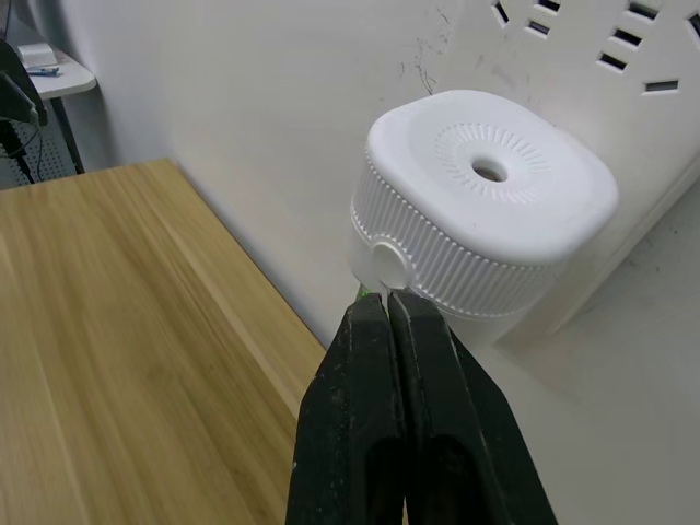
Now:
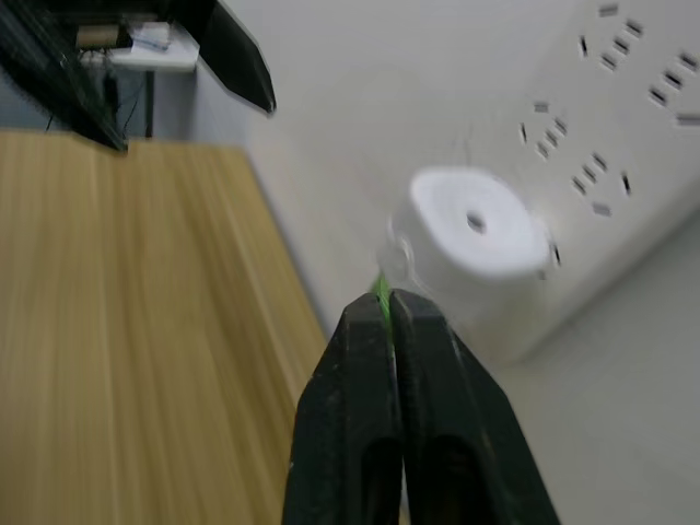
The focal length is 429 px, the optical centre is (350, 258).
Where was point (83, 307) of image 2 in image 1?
[30, 397]
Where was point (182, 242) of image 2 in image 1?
[128, 282]
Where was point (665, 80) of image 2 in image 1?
out of view
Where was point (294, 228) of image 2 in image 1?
[249, 227]
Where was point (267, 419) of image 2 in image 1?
[282, 454]
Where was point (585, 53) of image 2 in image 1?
out of view
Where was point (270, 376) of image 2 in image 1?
[271, 403]
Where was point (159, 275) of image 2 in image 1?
[111, 329]
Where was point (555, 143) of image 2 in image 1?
[556, 7]
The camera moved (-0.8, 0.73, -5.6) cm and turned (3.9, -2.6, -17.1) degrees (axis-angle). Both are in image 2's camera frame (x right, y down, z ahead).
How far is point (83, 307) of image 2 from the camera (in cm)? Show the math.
Match in image 1: (30, 397)
Lens distortion: too large to triangulate
Depth ≈ 35.8 cm
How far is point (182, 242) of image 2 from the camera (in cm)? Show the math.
Match in image 1: (128, 282)
Lens distortion: small
Without the rotation = (128, 282) rotated by (-3.9, 2.6, 17.1) degrees = (150, 248)
Shift in x = 150 - 182 = -32 px
Pixels from centre = 150 - 350 = -200 px
Depth = (focal length * move right - pixels from centre * move ahead) / shift = (429 * (-0.8) - (-200) * (-5.6)) / (-32) = (-343.2 - 1120) / (-32) = -1463.2 / (-32) = 45.7 cm
